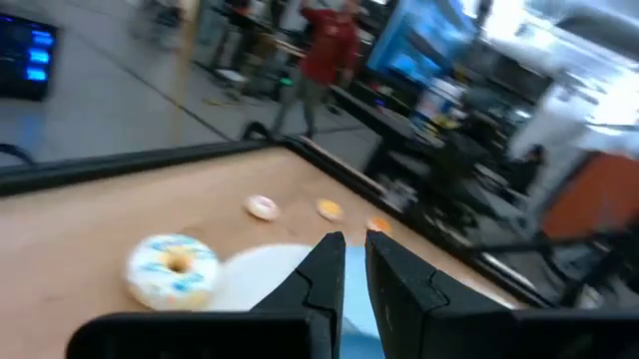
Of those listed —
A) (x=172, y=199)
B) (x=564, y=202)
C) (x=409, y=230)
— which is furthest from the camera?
(x=564, y=202)

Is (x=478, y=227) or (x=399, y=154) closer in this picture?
(x=478, y=227)

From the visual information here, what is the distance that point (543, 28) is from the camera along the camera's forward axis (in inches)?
154.35

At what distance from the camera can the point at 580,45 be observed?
153.85 inches

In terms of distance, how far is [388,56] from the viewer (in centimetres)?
130.3

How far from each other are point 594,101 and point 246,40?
4.543 meters

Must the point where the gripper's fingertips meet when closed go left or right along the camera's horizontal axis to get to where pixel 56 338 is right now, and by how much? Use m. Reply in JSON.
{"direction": "left", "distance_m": 0.199}

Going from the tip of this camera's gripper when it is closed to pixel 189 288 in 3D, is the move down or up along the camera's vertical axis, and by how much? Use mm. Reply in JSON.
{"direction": "down", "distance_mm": 76}

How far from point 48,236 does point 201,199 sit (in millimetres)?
186

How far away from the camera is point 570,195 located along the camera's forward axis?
13.579 feet

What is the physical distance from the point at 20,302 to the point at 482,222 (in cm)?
100.7

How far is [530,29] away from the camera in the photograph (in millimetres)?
3936

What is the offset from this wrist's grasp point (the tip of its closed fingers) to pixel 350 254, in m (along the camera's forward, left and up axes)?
(0.380, -0.034, -0.090)

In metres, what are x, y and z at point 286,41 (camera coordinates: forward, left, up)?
(4.315, 0.481, 1.897)

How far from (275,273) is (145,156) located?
0.255m

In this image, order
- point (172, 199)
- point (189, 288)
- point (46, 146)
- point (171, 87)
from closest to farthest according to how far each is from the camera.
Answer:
1. point (189, 288)
2. point (172, 199)
3. point (46, 146)
4. point (171, 87)

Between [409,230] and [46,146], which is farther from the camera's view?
[46,146]

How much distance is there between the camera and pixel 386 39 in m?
1.261

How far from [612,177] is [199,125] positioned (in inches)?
178.55

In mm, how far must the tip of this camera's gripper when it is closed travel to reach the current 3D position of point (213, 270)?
243

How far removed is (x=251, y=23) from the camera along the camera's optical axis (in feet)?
13.732

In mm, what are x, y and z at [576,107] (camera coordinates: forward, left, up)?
(4086, -3257, 968)

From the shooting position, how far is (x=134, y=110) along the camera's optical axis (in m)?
2.496

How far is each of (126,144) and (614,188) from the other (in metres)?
4.788

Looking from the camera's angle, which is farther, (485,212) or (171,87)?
(171,87)

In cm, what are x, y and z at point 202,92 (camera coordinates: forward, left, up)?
(363.8, 135.3, 102.4)

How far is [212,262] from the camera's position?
320 mm
